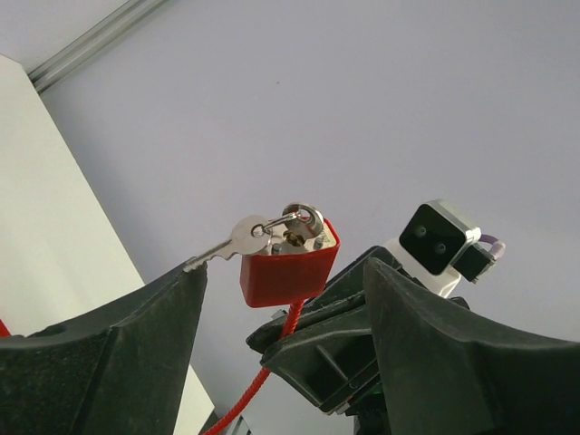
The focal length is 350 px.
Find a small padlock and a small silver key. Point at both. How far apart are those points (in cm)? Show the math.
Small padlock: pixel (288, 272), depth ≈ 12.7 cm
Small silver key: pixel (248, 237), depth ≈ 11.6 cm
Offset across the image ≈ 1.8 cm
Depth offset = 12.7 − 11.6 = 1.1 cm
Straight-line distance = √(offset across the image² + depth offset²) = √(1.8² + 1.1²) = 2.1 cm
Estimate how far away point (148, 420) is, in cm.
8.9
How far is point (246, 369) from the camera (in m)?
0.649
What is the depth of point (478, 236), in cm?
24.3
